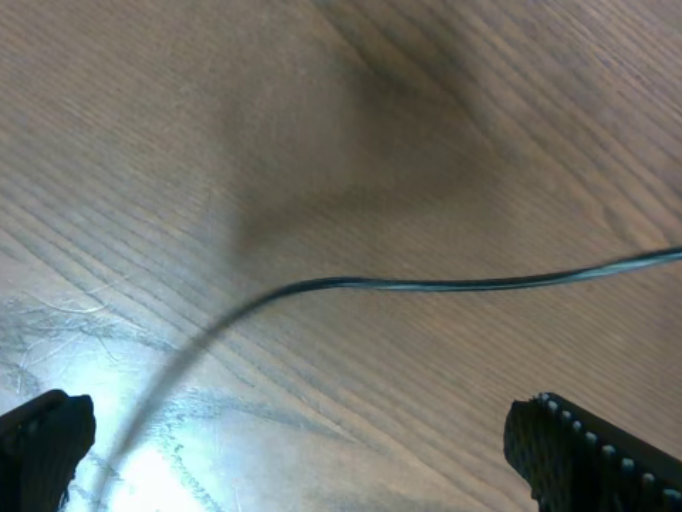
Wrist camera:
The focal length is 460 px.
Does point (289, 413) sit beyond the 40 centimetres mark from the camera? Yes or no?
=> No.
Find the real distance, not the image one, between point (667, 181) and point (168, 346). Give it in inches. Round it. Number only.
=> 12
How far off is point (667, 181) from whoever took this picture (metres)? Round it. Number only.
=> 0.30
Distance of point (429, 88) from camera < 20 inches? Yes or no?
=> Yes.
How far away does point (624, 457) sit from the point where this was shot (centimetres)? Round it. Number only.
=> 7
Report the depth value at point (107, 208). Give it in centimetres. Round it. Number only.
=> 22
